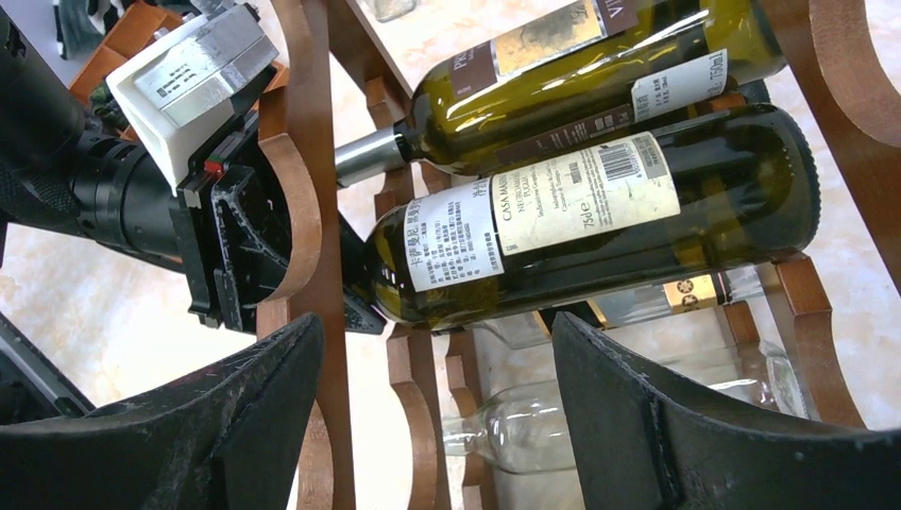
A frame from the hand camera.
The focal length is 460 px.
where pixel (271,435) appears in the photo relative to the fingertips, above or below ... below
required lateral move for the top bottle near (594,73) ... right
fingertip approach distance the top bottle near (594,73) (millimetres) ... 158
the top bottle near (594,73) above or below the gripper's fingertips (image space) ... above
